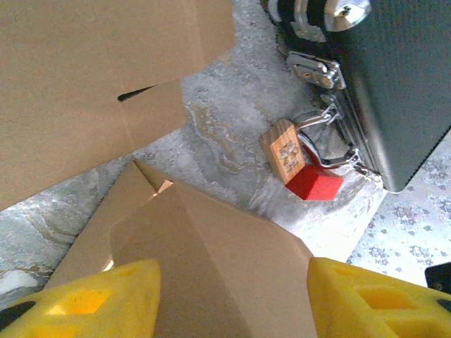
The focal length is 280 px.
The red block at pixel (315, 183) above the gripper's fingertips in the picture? Yes.
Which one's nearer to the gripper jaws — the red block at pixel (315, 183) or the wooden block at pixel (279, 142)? Go with the wooden block.
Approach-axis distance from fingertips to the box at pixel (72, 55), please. Estimated 5.9 centimetres.
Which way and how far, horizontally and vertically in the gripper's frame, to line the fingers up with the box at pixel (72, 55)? To line the gripper up with the box at pixel (72, 55) in its own frame, it should move 7.0 centimetres to the left and 6.5 centimetres up.
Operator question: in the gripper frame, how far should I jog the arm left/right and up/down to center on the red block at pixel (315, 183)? Move the gripper 8.2 centimetres to the right and 5.8 centimetres down.
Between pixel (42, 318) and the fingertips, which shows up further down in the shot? In the shot, pixel (42, 318) appears further down.
